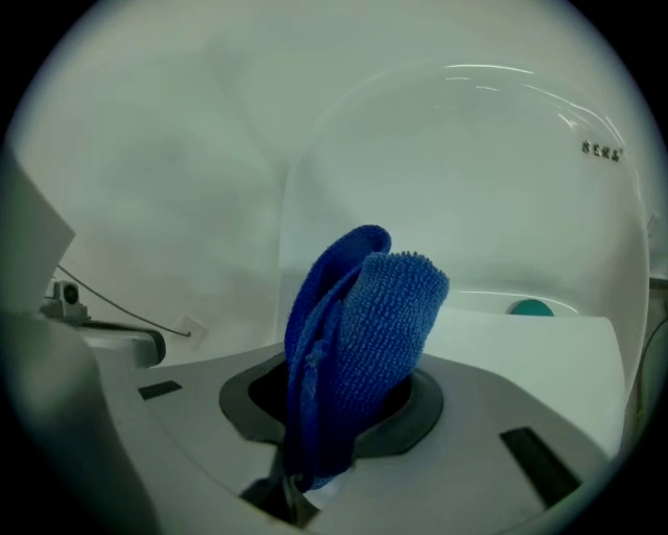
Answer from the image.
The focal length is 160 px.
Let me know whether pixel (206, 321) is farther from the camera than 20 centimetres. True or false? true
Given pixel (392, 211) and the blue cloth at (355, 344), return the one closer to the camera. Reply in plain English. Checking pixel (392, 211) against the blue cloth at (355, 344), the one with less depth is the blue cloth at (355, 344).
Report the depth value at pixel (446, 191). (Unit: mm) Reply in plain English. Measured from the camera, pixel (446, 191) is 99 millimetres away.
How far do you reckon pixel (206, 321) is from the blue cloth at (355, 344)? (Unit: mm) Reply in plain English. Measured point to point, pixel (206, 321) and the blue cloth at (355, 344) are 527 millimetres apart.
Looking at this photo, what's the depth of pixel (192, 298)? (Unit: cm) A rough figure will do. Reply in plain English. Pixel (192, 298) is at a depth of 34 centimetres.
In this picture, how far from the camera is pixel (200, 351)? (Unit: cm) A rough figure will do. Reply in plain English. From where the picture was taken, pixel (200, 351) is about 36 centimetres away.
